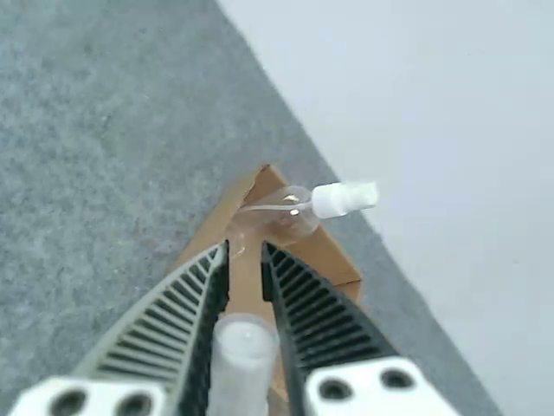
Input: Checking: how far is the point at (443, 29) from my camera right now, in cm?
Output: Close to 45.5 centimeters.
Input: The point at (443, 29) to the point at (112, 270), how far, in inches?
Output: About 17.2 inches, straight-line.
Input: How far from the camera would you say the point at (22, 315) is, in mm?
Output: Its depth is about 236 millimeters.
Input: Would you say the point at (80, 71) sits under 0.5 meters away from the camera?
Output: Yep
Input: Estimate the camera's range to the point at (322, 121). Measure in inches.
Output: 22.6 inches or so.
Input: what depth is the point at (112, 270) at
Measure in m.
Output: 0.282 meters from the camera.
